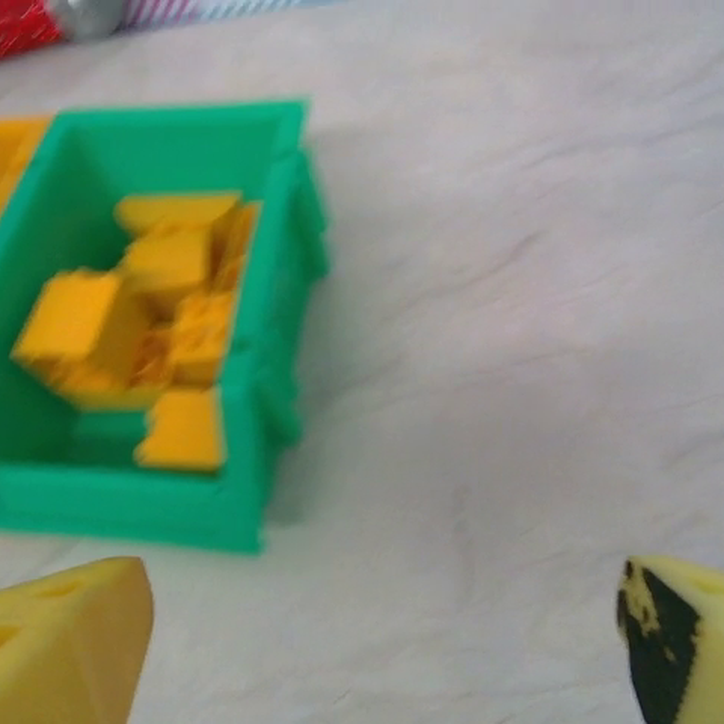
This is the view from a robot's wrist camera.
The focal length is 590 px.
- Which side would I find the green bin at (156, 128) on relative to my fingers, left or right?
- Left
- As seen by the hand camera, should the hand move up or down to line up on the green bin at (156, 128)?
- Up
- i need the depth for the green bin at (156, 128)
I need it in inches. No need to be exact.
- 10 inches
